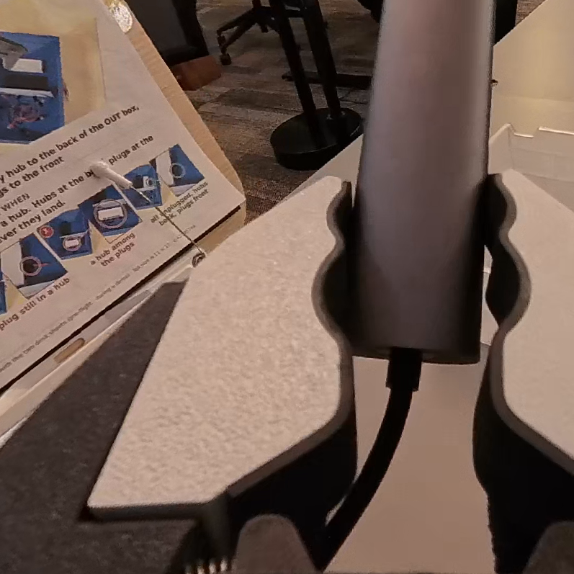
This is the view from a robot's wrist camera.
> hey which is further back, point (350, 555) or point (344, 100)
Point (344, 100)
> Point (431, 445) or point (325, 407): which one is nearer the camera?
Point (325, 407)
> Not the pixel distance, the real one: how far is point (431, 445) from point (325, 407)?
0.384m
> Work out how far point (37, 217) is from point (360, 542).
0.292m
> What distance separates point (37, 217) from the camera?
0.406m
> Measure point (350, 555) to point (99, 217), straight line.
0.275m
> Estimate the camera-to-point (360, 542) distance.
0.401m
